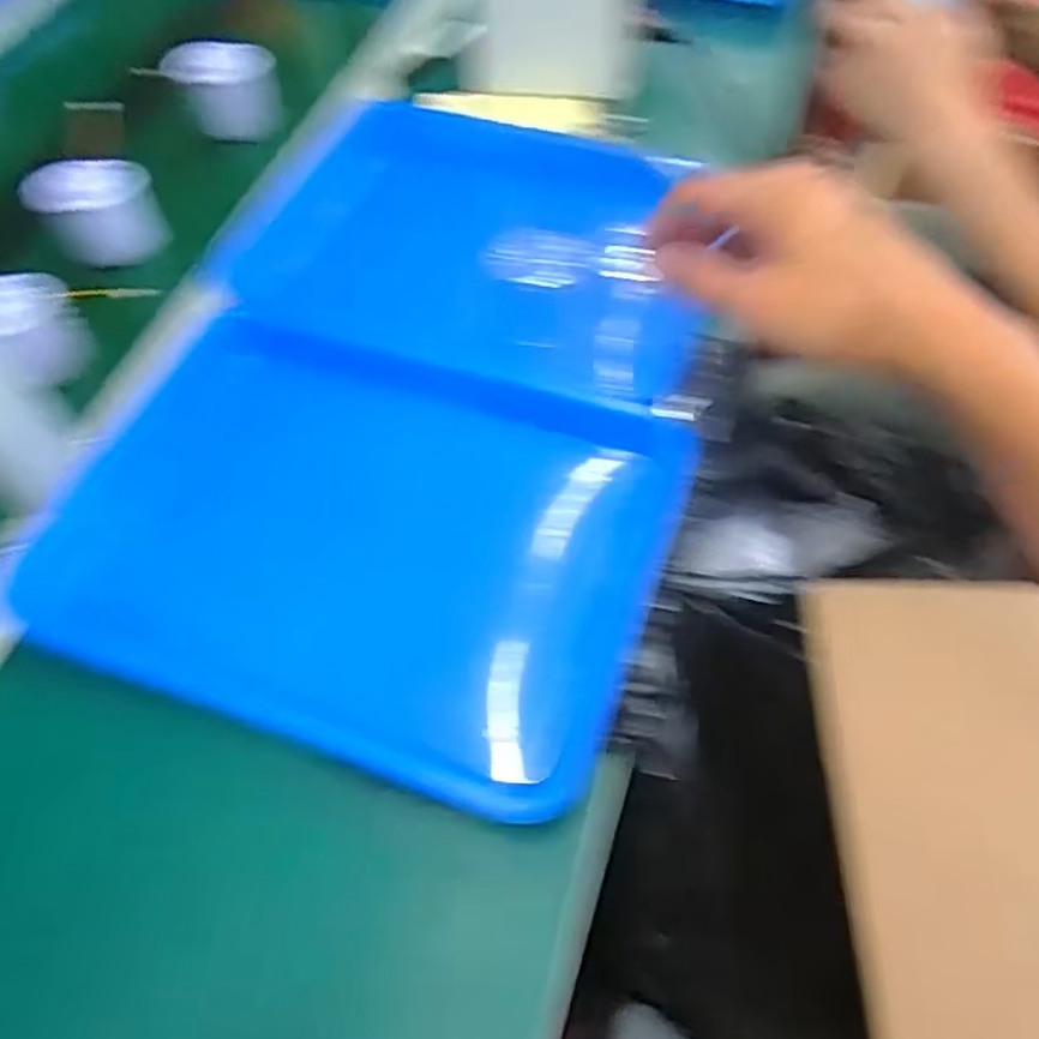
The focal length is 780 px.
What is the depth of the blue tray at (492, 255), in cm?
57.5
